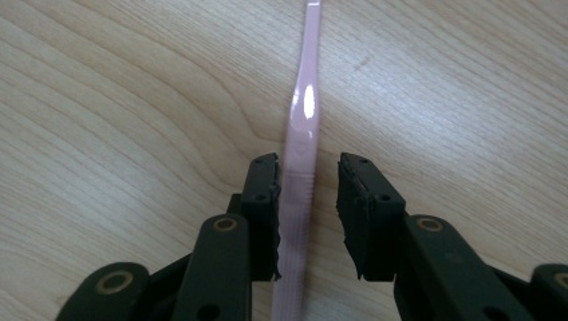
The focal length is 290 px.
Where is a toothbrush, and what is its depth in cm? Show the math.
Position in the image: (299, 173)
Edges: (284, 159), (316, 162)
Size in the image = sqrt((316 - 284)^2 + (162 - 159)^2) = 32 px
True size: about 1.3 cm
Depth = focal length * true size / size in the image = 290 * 1.3 / 32 = 11.8 cm
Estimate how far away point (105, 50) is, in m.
0.125
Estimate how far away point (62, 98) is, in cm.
13.0
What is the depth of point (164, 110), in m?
0.126
